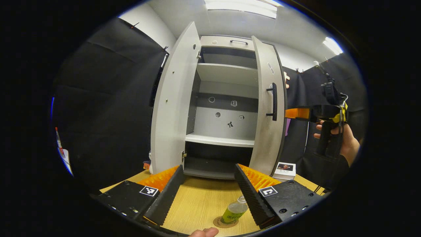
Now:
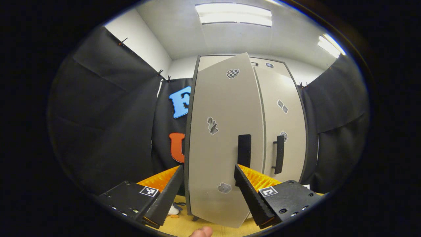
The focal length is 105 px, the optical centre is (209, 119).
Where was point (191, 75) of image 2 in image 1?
hidden
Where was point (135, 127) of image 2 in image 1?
[140, 93]
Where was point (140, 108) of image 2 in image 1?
[145, 77]
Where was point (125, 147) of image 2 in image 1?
[129, 109]
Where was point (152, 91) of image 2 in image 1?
[157, 63]
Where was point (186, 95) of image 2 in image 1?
hidden
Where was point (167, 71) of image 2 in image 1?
[172, 47]
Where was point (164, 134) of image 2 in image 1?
hidden
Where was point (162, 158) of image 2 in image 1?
hidden
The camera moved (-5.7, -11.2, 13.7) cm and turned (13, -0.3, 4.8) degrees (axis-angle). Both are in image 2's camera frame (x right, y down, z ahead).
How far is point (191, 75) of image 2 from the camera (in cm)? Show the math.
Same point in image 1: hidden, so can't triangulate
Depth by eye ~ 139.3 cm
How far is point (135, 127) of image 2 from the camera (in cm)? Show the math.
Same point in image 1: (140, 93)
Lens distortion: too large to triangulate
Depth by eye ~ 67.6 cm
